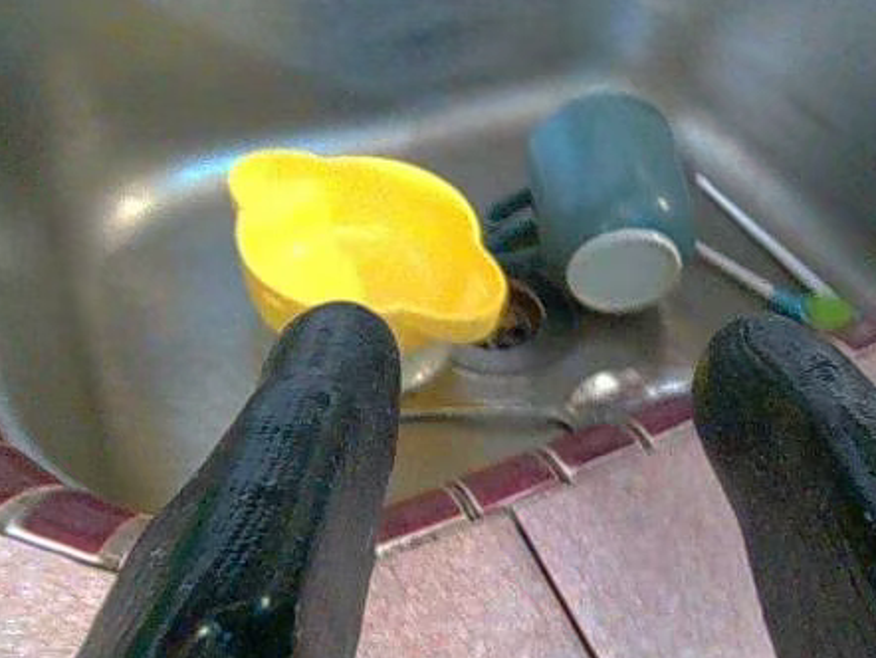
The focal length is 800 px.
To look directly at the mug, should a person facing the camera head-on turn right or left? -> left
To push the mug off the nearer of the photo's left and right edges, which side of it do I poke, left or right? -> left
